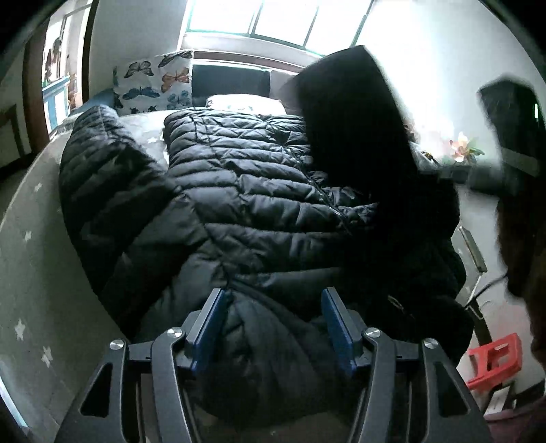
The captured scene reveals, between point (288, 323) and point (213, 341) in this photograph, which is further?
point (288, 323)

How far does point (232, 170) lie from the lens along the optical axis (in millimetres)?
227

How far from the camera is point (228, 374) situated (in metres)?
0.09

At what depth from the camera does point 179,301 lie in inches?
4.69

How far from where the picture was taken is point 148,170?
0.15 metres

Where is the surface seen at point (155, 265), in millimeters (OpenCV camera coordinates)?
(-81, 22, 128)

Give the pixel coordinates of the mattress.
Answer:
[31, 245]

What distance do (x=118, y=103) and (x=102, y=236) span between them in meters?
1.61

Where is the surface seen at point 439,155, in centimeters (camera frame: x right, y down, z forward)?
(155.5, -73.7, 138.5)

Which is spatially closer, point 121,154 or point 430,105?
point 121,154

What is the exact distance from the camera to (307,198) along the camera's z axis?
0.803ft

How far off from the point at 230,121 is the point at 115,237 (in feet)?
1.03

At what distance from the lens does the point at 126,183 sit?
0.474 feet

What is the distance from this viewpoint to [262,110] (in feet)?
3.93

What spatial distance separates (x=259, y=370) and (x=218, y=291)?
51mm

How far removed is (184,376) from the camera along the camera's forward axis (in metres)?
0.06

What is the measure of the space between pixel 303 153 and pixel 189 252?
0.28 meters
